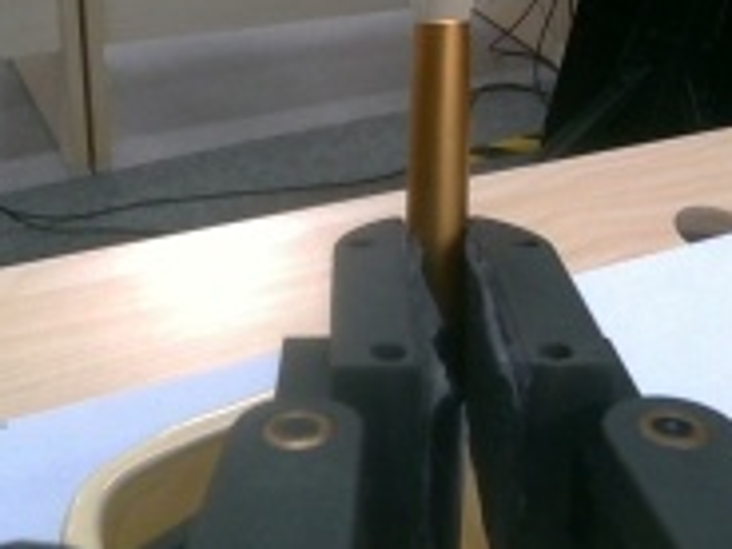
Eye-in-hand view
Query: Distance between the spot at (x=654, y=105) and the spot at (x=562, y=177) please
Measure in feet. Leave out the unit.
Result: 3.7
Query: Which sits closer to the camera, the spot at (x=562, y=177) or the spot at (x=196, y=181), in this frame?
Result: spot at (x=562, y=177)
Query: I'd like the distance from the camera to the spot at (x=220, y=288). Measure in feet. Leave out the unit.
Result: 1.2
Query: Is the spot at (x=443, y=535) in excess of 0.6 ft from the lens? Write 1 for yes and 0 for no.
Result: 0
